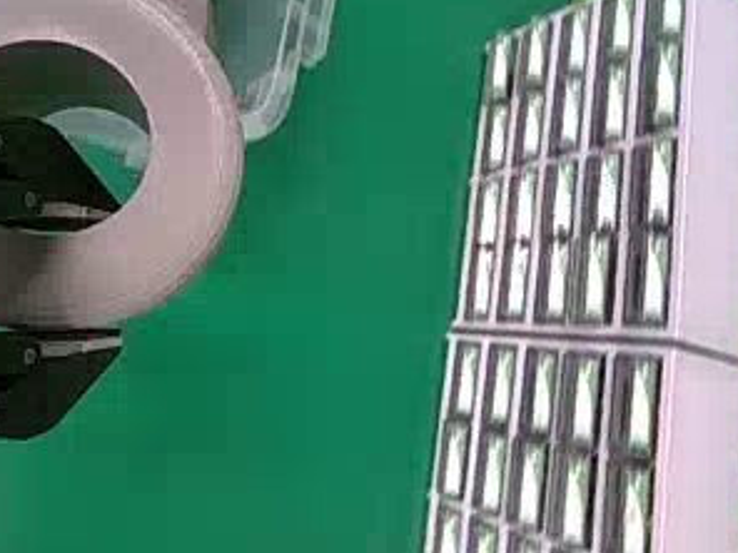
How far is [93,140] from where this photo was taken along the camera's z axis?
0.35 meters

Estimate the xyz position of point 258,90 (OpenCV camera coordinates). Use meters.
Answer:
(-0.066, -0.109, 0.314)

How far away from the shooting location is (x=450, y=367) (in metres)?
0.56

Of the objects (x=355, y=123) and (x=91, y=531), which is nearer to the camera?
(x=91, y=531)

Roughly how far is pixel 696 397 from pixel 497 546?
206mm

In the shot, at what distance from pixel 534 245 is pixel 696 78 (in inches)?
7.27

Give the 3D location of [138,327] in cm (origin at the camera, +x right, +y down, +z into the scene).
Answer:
(-16.7, 3.7, 37.9)

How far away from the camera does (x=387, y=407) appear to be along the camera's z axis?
1.710 feet

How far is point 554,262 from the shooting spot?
19.53 inches

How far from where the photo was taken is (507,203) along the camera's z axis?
55.2 cm

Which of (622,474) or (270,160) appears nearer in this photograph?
(622,474)

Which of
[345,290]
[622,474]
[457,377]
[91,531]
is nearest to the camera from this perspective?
[91,531]

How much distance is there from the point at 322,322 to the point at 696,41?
0.39m

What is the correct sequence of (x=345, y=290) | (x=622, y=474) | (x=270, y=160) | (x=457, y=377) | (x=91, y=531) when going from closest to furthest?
(x=91, y=531), (x=622, y=474), (x=270, y=160), (x=345, y=290), (x=457, y=377)

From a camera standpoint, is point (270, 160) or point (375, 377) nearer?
point (270, 160)

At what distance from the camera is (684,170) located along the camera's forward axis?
0.43 metres

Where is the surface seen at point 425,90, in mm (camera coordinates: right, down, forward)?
(58, -195, 569)

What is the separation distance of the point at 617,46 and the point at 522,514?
1.376 ft

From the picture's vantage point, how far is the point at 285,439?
450 mm

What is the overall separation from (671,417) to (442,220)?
278 millimetres

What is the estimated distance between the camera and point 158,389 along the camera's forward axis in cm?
38.6

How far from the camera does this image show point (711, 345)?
0.45 metres

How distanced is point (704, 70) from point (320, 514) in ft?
1.63
